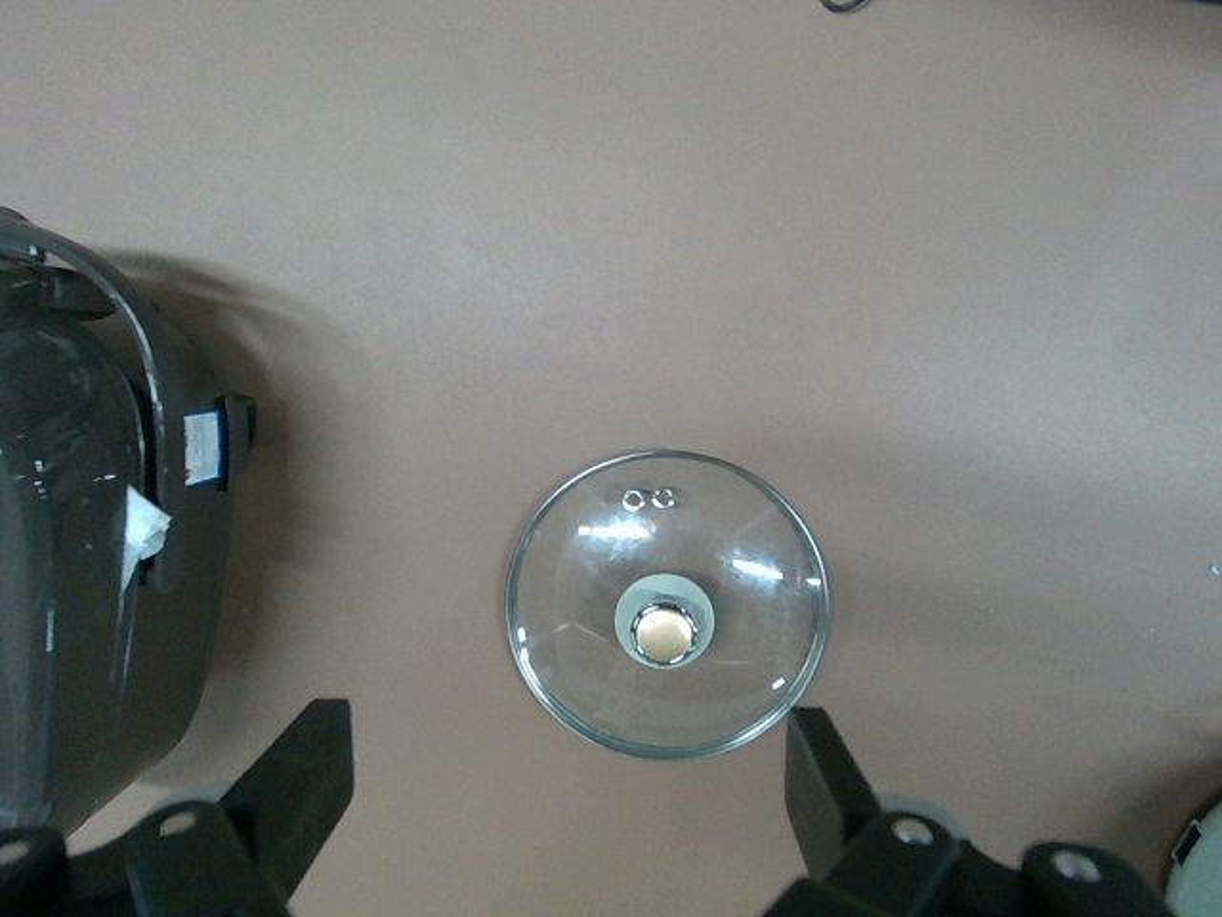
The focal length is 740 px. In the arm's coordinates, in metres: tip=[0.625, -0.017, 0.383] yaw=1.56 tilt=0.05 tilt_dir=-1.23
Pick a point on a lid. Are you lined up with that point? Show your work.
Lid: pixel (669, 597)
Going straight down, the gripper lands at: (630, 494)
Offset right in the picture ≈ 0.028 m
Offset up in the picture ≈ -0.068 m
Picture right, in the arm's axes = (cos(yaw), sin(yaw)) = (cos(1.56), sin(1.56)) = (0.011, 1.000)
Picture up, in the arm's axes = (-sin(yaw), cos(yaw)) = (-1.000, 0.011)
Move = offset right × picture right + offset up × picture up = 0.028 × (0.011, 1.000) + (-0.068) × (-1.000, 0.011) = (0.068, 0.027) m
Goal = tip + move = (0.625, -0.017) + (0.068, 0.027) = (0.693, 0.010) m
Distance to move = √(0.068² + 0.027²) = 0.073 m
Lined up (within 0.02 m)? 0.073 ≥ 0.02, so no
